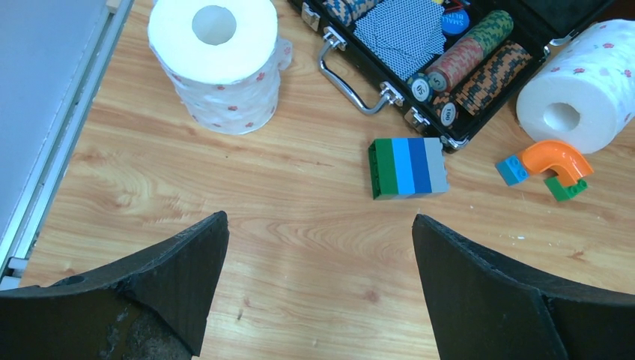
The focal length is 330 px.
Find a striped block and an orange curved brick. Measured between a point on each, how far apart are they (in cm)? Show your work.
Striped block: pixel (409, 174), depth ≈ 35.4 cm
Orange curved brick: pixel (550, 154), depth ≈ 37.7 cm
Offset in the image plane ≈ 17.4 cm
Depth offset = 37.7 - 35.4 = 2.3 cm
Total distance = √(offset in the image plane² + depth offset²) = √(17.4² + 2.3²) = 17.6 cm
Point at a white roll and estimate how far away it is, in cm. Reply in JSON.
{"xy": [217, 45], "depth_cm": 28.8}
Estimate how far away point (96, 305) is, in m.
0.062
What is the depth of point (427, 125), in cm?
36.7
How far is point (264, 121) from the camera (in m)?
0.371
